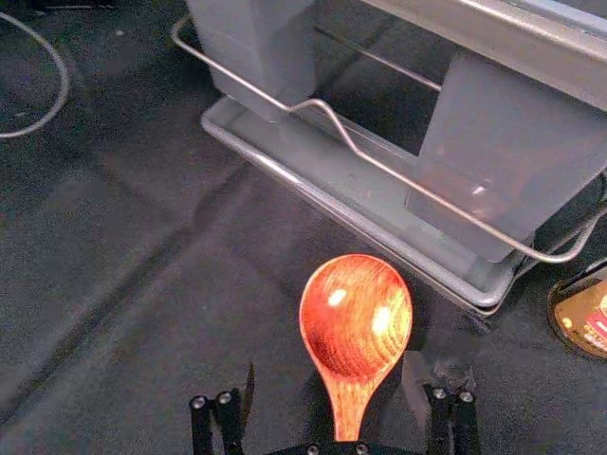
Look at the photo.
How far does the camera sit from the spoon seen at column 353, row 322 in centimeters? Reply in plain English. The spoon seen at column 353, row 322 appears at a camera distance of 20.7 cm.
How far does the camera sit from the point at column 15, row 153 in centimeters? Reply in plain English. The depth at the point at column 15, row 153 is 29.4 cm.
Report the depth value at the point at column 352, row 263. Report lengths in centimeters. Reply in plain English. In this image, the depth of the point at column 352, row 263 is roughly 20.8 cm.
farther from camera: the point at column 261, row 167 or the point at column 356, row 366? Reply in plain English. Ranking the point at column 261, row 167 and the point at column 356, row 366 by depth, the farther comes out as the point at column 261, row 167.
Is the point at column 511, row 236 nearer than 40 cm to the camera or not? Yes
